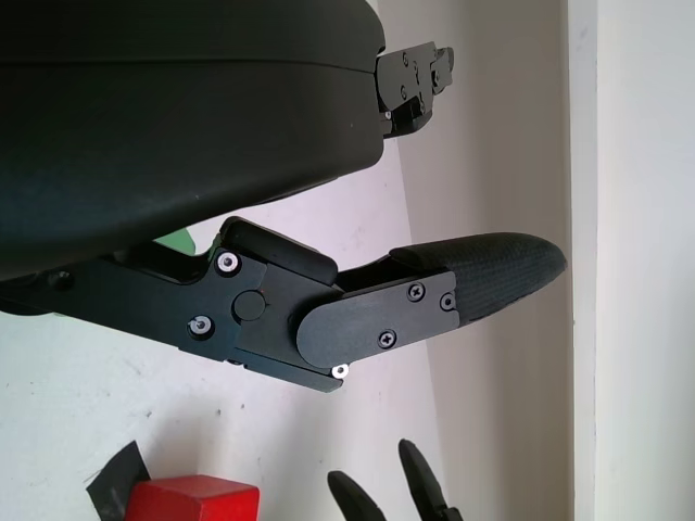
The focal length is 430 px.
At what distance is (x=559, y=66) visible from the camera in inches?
19.62

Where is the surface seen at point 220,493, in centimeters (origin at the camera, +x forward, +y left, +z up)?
(19.3, 5.7, -10.8)

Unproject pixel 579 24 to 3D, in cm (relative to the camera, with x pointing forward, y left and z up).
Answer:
(47.4, -26.2, 26.1)

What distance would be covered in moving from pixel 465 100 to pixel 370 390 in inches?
15.00

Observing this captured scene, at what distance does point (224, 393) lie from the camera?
25.4 centimetres

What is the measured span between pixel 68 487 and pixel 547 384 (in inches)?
24.91

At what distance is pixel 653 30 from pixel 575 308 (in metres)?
0.343

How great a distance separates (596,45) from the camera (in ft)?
1.575

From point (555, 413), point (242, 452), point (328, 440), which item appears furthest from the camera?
point (555, 413)

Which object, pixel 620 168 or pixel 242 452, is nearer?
pixel 242 452

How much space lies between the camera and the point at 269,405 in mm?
292

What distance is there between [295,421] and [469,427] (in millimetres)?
481

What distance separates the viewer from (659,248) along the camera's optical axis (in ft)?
1.760

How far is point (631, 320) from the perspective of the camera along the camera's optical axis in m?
0.577

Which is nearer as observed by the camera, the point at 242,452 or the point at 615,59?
the point at 242,452

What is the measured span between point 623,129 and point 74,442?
600mm

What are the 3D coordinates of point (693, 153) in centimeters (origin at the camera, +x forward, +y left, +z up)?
(49.3, -40.5, 12.0)

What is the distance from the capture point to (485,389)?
2.198 ft

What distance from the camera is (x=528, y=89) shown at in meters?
0.520

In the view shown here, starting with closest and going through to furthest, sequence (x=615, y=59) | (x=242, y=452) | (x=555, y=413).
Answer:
(x=242, y=452) → (x=615, y=59) → (x=555, y=413)

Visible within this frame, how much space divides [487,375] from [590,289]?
200mm

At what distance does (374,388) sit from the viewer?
0.452 m

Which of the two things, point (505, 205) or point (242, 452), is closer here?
point (242, 452)
